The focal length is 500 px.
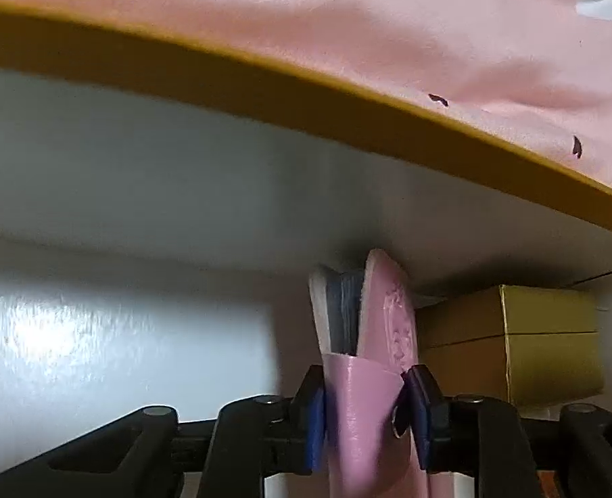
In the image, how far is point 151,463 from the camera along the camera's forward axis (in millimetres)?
77

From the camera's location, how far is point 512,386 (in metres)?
0.154

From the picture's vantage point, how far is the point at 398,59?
22.0 centimetres

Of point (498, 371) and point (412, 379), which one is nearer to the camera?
point (412, 379)

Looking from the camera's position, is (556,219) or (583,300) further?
(583,300)

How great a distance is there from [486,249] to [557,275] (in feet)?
0.168

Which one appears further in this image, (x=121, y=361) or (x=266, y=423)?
(x=121, y=361)

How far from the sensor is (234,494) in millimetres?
70

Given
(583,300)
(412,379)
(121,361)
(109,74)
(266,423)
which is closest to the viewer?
(109,74)

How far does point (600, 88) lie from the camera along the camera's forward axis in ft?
0.974

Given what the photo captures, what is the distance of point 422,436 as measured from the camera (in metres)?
0.103

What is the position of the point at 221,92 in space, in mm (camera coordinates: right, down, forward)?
(-14, -26, 80)

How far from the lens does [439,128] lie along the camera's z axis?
0.299ft

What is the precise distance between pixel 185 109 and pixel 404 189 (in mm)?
54

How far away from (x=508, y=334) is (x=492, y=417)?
0.076 metres

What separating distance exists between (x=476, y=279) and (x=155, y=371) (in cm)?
12.0

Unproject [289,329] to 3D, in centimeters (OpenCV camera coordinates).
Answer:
(-0.6, 2.9, 18.1)

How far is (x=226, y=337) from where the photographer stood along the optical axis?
0.562 ft

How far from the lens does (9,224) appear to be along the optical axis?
13.0 cm

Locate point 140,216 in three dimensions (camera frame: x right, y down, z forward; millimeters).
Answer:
(-43, -8, 126)

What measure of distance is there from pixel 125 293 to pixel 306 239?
0.065m

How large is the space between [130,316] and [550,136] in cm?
22.1

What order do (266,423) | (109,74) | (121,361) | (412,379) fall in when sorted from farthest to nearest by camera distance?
1. (121,361)
2. (412,379)
3. (266,423)
4. (109,74)
